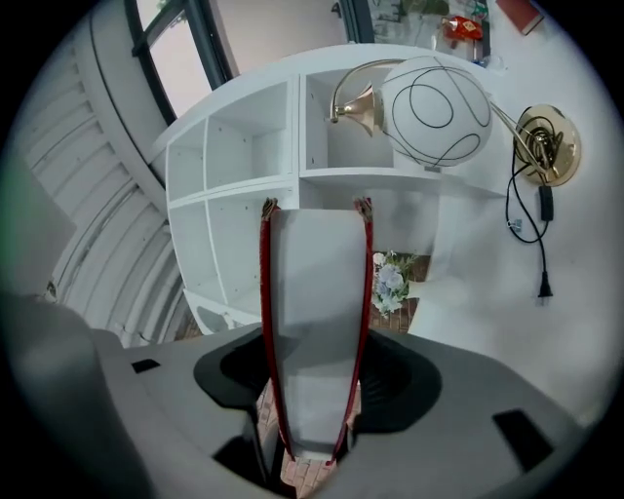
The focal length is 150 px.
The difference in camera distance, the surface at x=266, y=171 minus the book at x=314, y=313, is 532 mm.
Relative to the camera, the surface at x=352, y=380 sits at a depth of 70 mm.
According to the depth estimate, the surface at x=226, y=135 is 433 mm from the camera.
